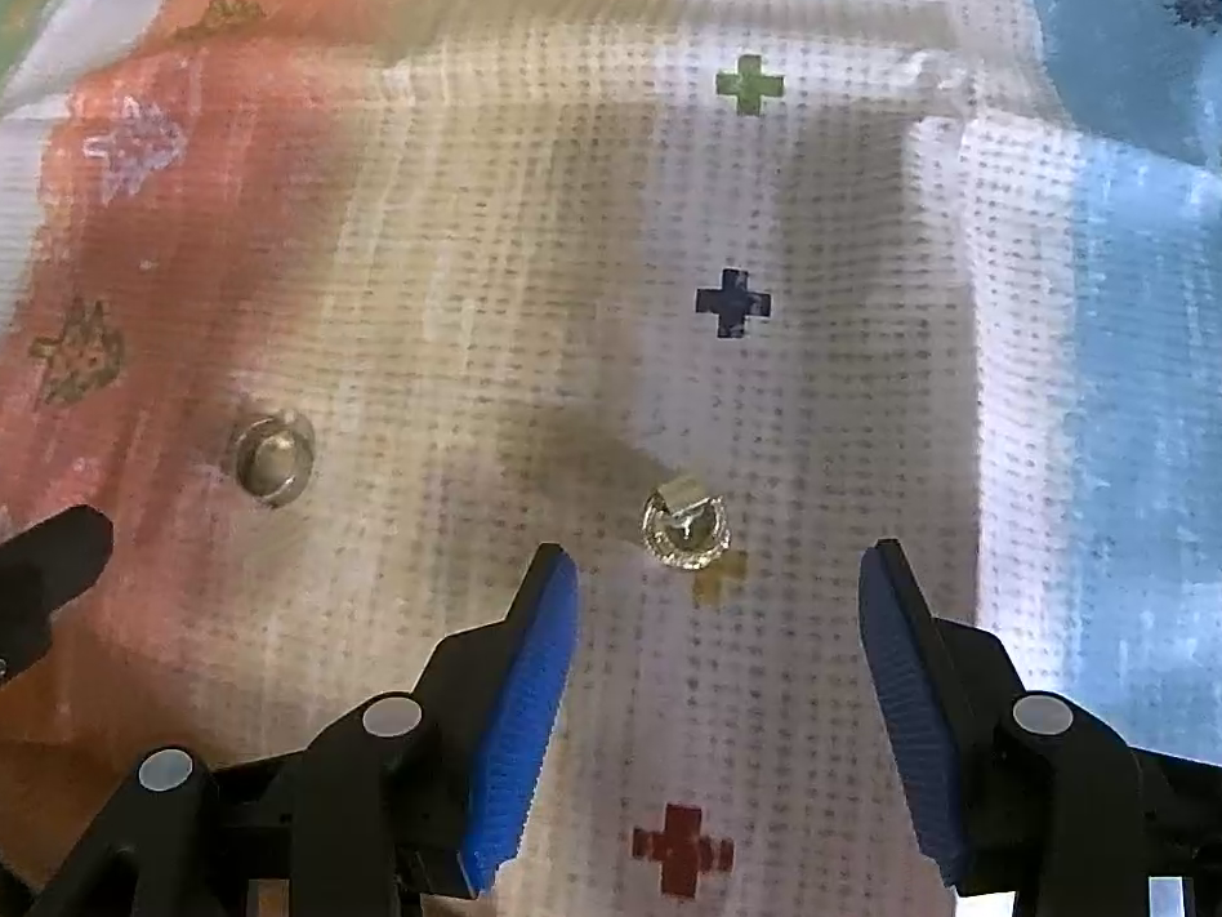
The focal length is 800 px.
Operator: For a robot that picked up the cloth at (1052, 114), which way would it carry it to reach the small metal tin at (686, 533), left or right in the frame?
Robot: left
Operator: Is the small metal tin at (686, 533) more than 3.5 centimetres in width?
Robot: no
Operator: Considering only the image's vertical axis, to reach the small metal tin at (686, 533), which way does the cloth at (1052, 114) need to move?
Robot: down
